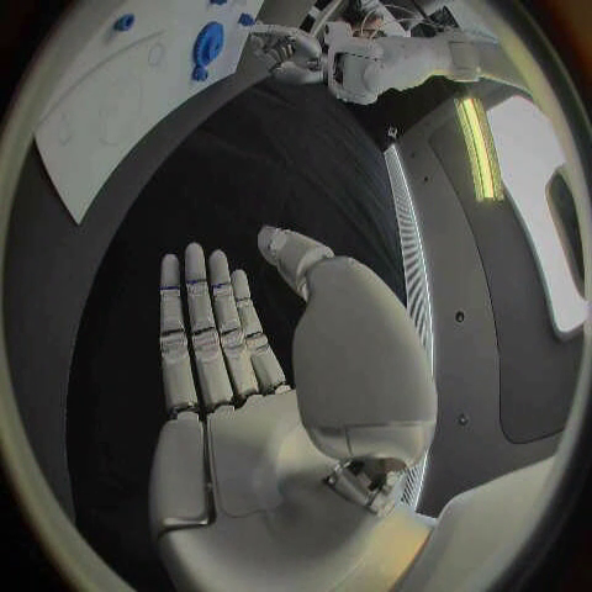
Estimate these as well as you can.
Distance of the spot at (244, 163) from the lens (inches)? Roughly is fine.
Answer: 27 in or so.
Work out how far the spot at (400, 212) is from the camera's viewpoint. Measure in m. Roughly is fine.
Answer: Its depth is about 1.55 m.
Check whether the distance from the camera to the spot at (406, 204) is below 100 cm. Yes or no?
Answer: no
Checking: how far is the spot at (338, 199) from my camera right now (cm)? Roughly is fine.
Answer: It's 101 cm away.
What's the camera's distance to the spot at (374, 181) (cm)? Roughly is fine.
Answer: 144 cm, roughly.
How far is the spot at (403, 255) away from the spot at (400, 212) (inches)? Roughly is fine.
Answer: Somewhere around 21 in.
